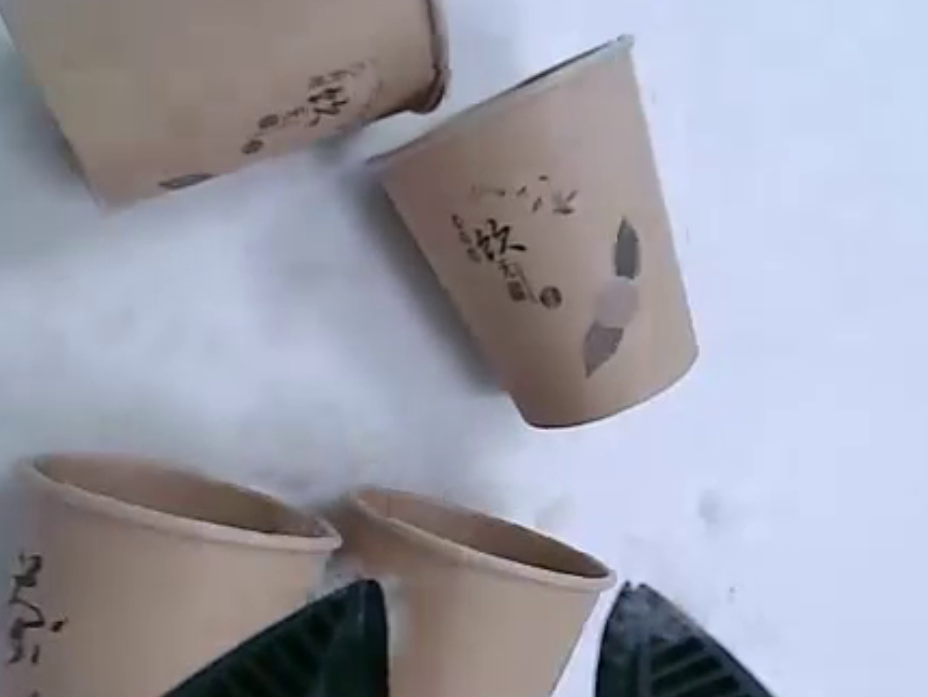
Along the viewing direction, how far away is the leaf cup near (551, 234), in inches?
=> The camera is 8.8 inches from the leaf cup near (551, 234).
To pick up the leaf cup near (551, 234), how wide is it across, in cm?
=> 5.8 centimeters wide.
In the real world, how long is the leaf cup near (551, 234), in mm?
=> Around 82 millimeters long.
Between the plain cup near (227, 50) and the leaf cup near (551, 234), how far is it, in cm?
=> 8.0 centimeters or so.
